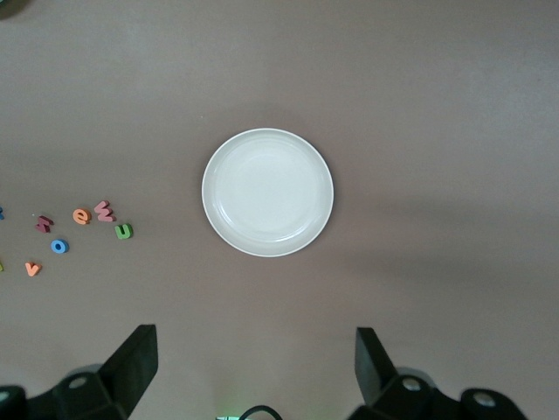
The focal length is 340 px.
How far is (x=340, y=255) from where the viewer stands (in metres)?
0.555

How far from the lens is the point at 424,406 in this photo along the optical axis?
0.313 feet

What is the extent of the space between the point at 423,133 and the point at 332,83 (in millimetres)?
152

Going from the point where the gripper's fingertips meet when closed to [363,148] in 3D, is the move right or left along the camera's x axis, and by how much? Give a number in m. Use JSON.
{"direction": "right", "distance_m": 0.134}

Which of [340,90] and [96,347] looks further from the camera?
[96,347]

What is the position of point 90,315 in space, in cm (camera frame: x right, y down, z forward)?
(-35.6, 19.3, 62.4)

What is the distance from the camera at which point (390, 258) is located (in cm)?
55.1

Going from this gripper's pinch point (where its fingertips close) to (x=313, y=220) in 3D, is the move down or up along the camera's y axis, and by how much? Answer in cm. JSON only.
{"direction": "up", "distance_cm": 4.5}

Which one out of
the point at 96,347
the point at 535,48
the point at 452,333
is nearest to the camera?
the point at 535,48

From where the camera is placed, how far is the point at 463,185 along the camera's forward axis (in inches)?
20.09

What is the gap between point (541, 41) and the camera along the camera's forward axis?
452mm

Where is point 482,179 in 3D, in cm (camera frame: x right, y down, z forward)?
(30.3, -4.8, 50.6)

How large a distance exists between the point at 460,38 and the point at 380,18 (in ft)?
0.371

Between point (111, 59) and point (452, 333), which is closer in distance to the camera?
point (111, 59)

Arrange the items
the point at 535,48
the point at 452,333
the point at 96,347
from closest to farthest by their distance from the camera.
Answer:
the point at 535,48
the point at 452,333
the point at 96,347

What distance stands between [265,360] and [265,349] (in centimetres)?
2.3

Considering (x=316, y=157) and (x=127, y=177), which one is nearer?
(x=316, y=157)

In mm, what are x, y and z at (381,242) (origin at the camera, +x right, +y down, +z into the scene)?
(160, 51, 545)

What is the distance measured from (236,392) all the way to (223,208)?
373 mm

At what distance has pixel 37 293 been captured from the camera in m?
0.618

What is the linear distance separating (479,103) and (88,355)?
80.7 centimetres

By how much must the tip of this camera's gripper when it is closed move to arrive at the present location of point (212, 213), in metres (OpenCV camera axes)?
(-0.097, -0.056, 0.367)

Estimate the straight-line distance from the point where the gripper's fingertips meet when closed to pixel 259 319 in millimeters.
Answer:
458

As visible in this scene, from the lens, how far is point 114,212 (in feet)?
1.841

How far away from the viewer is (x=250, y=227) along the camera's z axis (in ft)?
1.792

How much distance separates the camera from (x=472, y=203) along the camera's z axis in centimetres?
51.7

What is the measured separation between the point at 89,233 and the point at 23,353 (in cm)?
31.4
